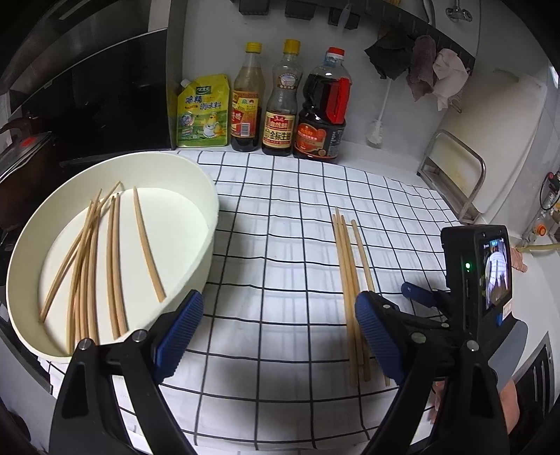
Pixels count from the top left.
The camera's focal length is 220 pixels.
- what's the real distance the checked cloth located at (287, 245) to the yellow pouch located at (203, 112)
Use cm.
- My estimate is 37.5 centimetres.
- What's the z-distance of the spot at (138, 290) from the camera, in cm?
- Roughly 17.2 centimetres.
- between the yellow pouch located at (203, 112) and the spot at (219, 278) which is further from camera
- The yellow pouch located at (203, 112) is the more distant one.
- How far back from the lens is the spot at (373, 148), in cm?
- Its depth is about 49.1 centimetres.
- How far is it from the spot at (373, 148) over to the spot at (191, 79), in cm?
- They're about 48.7 centimetres apart.
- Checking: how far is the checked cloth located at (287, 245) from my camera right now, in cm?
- 27.0 centimetres or so.
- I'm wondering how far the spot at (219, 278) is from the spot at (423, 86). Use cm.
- I'd say 51.7 centimetres.
